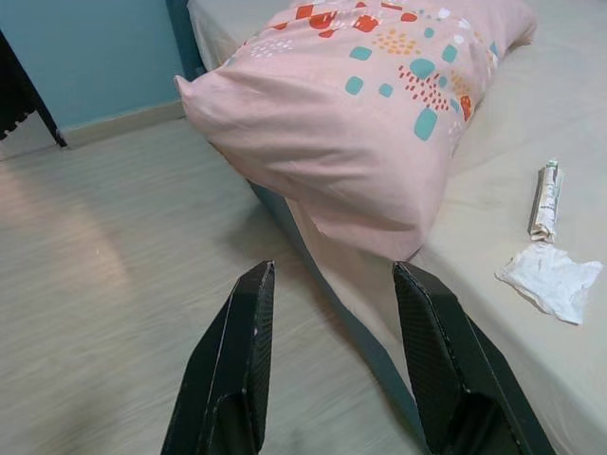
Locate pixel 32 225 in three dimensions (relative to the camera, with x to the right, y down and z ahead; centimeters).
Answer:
(-71.8, 0.6, 100.8)

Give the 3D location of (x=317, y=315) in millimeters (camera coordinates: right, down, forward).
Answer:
(27, 208, 870)

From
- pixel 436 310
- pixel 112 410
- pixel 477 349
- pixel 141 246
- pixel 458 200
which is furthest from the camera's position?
pixel 141 246

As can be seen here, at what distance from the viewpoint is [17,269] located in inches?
36.57

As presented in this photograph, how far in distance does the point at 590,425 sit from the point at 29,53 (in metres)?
1.29

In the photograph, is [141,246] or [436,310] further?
[141,246]

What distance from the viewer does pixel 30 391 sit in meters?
0.80

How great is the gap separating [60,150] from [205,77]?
0.97m

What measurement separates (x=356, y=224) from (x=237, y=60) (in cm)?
25.3

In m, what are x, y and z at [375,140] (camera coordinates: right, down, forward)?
(0.074, -0.087, 0.410)

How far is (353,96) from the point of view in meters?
0.42

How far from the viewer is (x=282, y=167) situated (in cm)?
47.6

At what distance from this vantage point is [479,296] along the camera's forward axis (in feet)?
1.27

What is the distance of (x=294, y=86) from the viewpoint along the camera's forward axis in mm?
427

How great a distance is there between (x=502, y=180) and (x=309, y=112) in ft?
0.88

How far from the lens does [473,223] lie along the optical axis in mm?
448

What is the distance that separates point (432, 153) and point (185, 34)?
920mm

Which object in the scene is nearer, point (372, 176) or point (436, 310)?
point (436, 310)

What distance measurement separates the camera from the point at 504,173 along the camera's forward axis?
506 mm

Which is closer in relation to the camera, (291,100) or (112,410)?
(291,100)

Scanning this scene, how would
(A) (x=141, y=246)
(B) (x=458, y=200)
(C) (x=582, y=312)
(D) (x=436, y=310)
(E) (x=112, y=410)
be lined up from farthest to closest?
(A) (x=141, y=246)
(E) (x=112, y=410)
(B) (x=458, y=200)
(C) (x=582, y=312)
(D) (x=436, y=310)

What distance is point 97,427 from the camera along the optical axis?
0.76m

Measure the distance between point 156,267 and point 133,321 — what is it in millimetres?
138
